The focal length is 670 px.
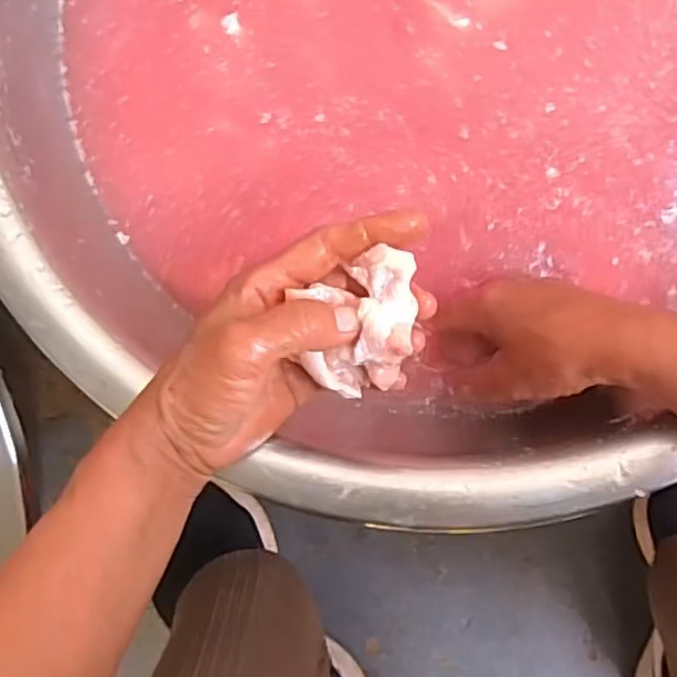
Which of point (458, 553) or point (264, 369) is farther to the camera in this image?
point (458, 553)

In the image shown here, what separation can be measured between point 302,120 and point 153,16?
0.106 m

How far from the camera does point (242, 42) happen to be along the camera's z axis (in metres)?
0.390

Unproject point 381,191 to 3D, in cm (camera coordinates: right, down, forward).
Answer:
(2.6, -8.7, 39.5)

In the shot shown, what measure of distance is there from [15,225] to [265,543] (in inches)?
11.45

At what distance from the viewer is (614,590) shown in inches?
20.04

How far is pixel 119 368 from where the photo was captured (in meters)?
0.343

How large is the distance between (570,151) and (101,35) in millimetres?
284

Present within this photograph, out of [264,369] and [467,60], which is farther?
[467,60]

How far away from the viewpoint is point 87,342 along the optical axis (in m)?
0.340

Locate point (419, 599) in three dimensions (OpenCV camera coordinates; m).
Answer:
(0.063, 0.201, 0.517)

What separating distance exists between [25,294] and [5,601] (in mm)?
143

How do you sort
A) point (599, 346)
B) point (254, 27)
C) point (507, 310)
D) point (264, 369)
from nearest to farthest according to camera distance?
point (264, 369)
point (599, 346)
point (507, 310)
point (254, 27)

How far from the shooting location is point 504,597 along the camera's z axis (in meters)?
0.508

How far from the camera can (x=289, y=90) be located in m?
0.391

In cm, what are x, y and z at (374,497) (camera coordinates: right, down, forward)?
(1.8, 8.0, 33.9)

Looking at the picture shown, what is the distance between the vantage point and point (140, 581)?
0.297m

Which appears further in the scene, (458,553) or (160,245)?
(458,553)

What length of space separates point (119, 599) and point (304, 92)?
0.284 metres

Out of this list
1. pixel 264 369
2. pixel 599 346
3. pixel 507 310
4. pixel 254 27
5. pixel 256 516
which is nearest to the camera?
pixel 264 369

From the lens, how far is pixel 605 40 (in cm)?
37.6

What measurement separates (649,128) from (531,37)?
0.281ft

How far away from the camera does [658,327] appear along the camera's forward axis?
29.7cm
